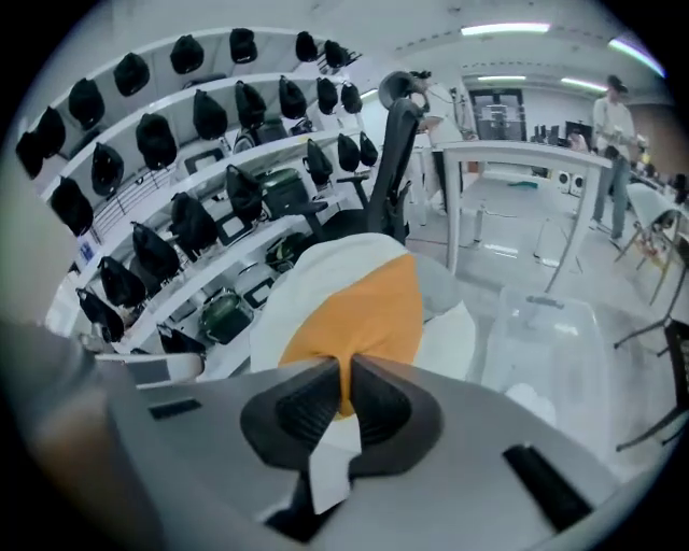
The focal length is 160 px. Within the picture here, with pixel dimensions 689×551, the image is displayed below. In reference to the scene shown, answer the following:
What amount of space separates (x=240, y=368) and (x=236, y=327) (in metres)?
0.266

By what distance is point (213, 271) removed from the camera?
63.4 centimetres

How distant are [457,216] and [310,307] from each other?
30.51 inches

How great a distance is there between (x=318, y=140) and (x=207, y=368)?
1.588 m

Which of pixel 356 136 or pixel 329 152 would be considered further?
pixel 329 152

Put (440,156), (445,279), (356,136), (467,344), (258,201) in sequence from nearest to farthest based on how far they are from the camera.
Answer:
(467,344), (445,279), (258,201), (356,136), (440,156)

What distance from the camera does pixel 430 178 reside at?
1.416m

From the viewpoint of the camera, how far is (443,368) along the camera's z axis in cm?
43.2

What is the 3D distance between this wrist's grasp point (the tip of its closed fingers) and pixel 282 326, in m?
0.715

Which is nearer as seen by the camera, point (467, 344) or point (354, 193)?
point (467, 344)

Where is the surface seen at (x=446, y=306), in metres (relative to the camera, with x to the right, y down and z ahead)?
(0.360, 0.111, 0.538)

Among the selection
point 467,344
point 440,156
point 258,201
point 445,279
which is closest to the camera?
point 467,344

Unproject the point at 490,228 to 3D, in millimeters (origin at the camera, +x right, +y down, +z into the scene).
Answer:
(1366, -453, 1233)

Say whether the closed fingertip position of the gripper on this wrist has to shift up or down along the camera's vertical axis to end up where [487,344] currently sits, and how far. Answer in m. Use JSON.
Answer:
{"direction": "down", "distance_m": 0.277}

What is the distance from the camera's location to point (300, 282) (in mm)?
739

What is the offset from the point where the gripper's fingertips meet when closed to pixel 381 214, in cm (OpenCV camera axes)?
(15.0, -31.2, 55.1)

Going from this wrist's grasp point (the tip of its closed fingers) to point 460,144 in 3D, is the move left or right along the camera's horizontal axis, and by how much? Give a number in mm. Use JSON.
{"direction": "right", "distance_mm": 384}

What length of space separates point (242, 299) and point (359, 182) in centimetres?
111.9

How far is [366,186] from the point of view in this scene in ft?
4.042

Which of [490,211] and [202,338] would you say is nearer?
[490,211]

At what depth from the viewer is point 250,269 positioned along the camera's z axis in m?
1.028

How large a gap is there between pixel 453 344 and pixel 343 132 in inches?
53.45

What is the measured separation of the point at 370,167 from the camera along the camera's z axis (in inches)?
46.72

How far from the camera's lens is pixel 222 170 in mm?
535

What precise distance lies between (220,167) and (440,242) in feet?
5.271

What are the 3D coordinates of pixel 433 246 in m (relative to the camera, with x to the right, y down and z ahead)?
(0.743, -0.251, 1.310)

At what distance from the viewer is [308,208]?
649mm
